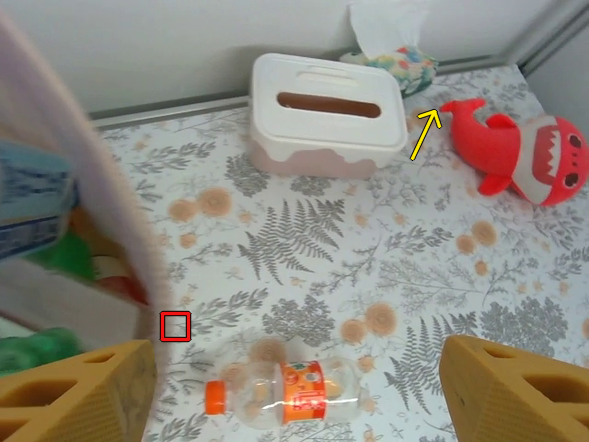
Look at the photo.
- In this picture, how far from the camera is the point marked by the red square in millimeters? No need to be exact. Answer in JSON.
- {"value_mm": 392}
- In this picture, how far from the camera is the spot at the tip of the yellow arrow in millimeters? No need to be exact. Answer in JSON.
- {"value_mm": 589}
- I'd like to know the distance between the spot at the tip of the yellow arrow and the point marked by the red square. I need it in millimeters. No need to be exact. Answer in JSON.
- {"value_mm": 504}
